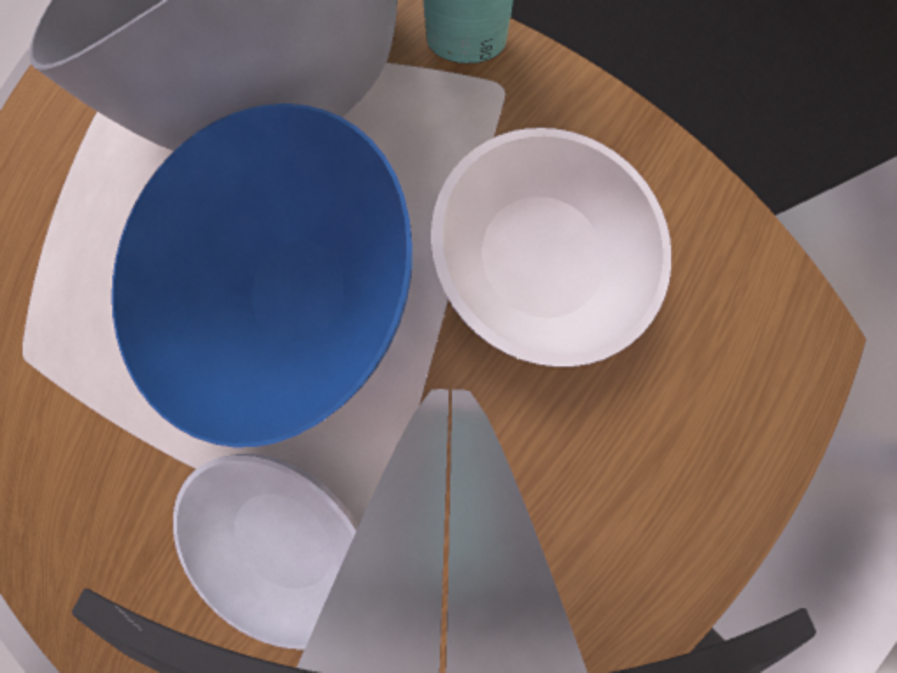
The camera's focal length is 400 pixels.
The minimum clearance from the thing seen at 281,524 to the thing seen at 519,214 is 10 cm.
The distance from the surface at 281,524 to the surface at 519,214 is 22 cm.
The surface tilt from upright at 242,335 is 50 degrees.
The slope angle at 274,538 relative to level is 0 degrees.
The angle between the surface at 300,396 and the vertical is 34 degrees.
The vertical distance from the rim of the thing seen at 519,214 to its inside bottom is 3 cm.
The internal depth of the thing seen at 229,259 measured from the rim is 7 cm.
